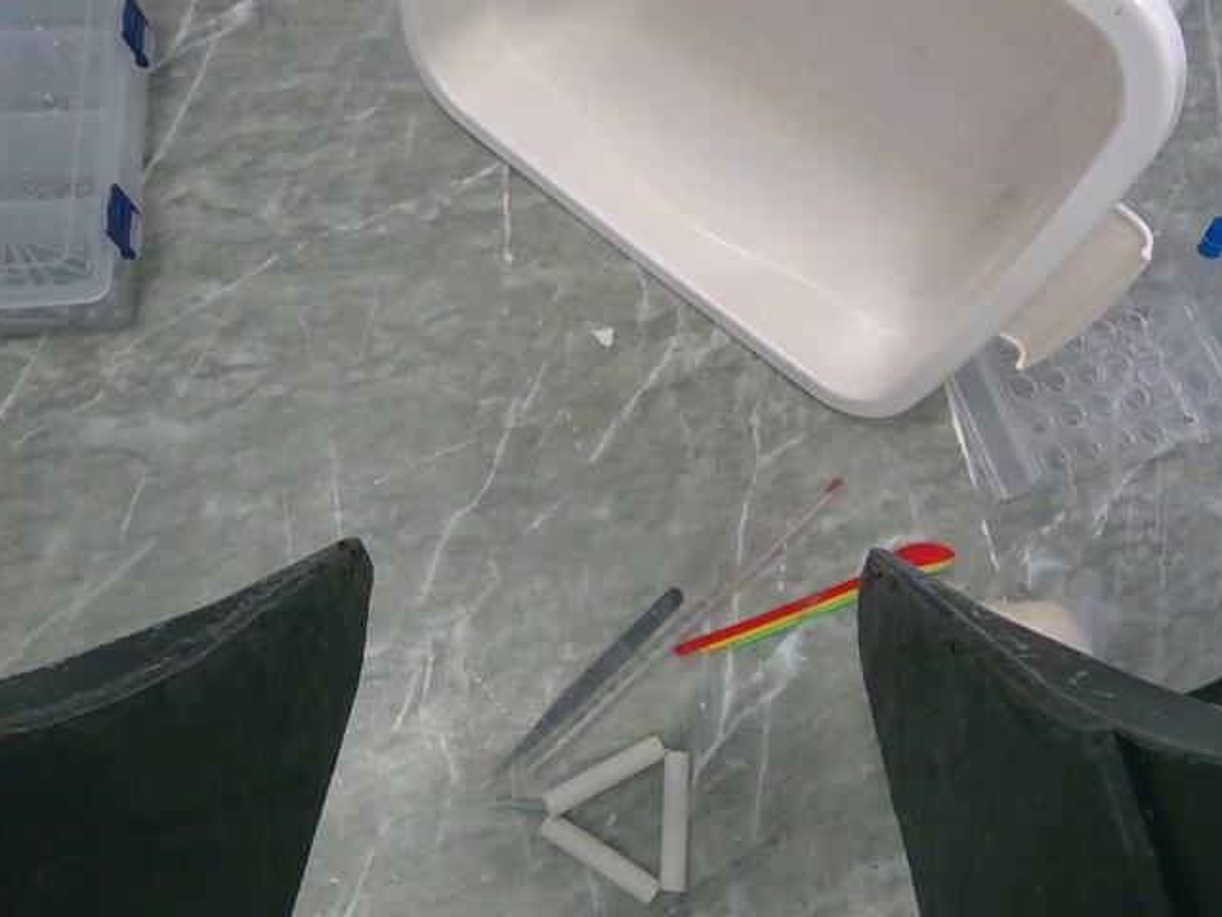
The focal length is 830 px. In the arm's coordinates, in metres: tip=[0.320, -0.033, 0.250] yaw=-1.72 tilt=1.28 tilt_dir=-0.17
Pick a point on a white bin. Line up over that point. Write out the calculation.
White bin: pixel (787, 191)
Spot straight below the gripper: (579, 703)
Offset right in the image ~ 0.103 m
Offset up in the image ~ 0.276 m
Image right, in the arm's axes = (cos(yaw), sin(yaw)) = (cos(-1.72), sin(-1.72)) = (-0.149, -0.989)
Image up, in the arm's axes = (-sin(yaw), cos(yaw)) = (0.989, -0.149)
Move = offset right * image right + offset up * image up = 0.103 * (-0.149, -0.989) + 0.276 * (0.989, -0.149) = (0.258, -0.143) m
Goal = tip + move = (0.320, -0.033) + (0.258, -0.143) = (0.578, -0.176) m
Length of the move = sqrt(0.258**2 + (-0.143)**2) = 0.295 m
Lined up already (within 0.02 m)? 0.295 >= 0.02, so no
